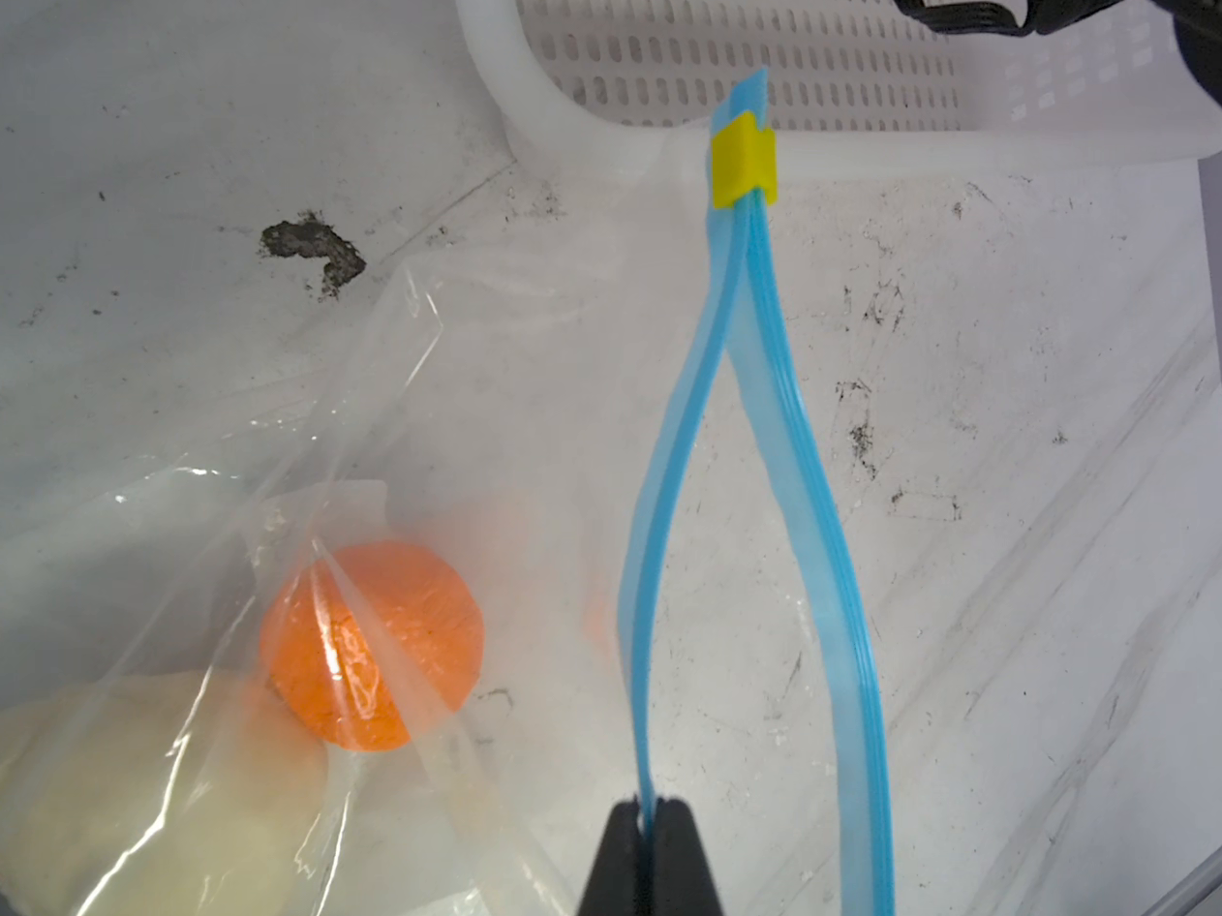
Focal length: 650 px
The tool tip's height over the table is 169 mm.
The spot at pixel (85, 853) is 38 mm above the table.
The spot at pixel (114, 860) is 38 mm above the table.
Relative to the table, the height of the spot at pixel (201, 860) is 36 mm.
